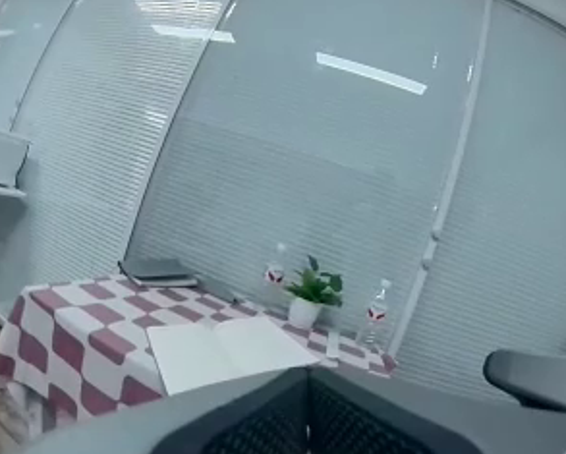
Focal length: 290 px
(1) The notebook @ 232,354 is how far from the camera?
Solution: 21.5in.
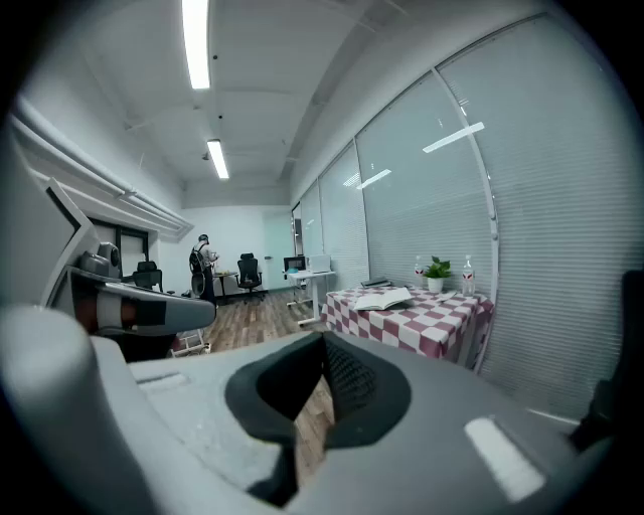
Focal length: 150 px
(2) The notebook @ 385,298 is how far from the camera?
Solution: 29.9in.
